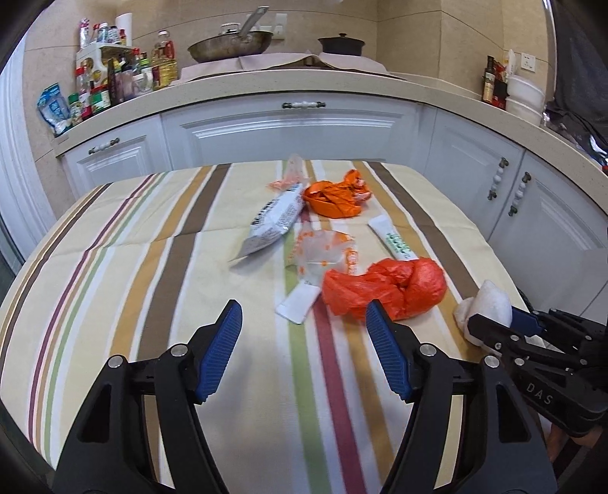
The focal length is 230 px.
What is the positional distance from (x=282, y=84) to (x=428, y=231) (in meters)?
0.502

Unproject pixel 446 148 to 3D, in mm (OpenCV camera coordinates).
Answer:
(434, -298, 582)

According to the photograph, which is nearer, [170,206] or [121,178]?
[170,206]

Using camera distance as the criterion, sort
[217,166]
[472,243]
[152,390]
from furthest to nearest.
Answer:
[217,166]
[472,243]
[152,390]

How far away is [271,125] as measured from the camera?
1.894ft

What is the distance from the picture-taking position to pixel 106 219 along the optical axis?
0.284m

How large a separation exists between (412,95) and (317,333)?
740 mm

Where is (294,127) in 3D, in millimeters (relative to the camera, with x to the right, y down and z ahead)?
(-30, -328, 594)

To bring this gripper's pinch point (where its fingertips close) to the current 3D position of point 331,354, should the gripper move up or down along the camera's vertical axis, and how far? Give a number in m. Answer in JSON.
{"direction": "down", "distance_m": 0.041}

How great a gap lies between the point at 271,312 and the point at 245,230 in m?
0.111

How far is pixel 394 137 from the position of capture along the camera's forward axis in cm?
67.7

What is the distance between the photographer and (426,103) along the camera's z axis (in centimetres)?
59.5

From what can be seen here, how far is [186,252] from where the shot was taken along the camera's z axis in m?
0.227

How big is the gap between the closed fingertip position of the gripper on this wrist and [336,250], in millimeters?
70

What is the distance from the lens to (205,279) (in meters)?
0.201

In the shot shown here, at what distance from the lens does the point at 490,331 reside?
0.119m

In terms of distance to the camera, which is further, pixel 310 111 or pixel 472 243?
pixel 310 111

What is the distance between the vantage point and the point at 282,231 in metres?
0.227

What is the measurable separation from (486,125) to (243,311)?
2.113ft

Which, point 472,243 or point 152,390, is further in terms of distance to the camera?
point 472,243

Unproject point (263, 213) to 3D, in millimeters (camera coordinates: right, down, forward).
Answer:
(-41, -32, 230)

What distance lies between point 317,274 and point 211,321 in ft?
0.304

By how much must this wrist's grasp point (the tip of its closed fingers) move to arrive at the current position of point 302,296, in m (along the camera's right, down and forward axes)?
(-0.002, 0.005, 0.054)

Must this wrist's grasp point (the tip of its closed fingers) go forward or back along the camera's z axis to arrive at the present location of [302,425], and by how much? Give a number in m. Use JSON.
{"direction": "back", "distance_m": 0.018}

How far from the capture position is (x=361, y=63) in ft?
2.008

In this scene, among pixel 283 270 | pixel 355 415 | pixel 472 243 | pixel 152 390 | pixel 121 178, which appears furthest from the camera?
pixel 121 178

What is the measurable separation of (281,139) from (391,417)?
2.134 ft
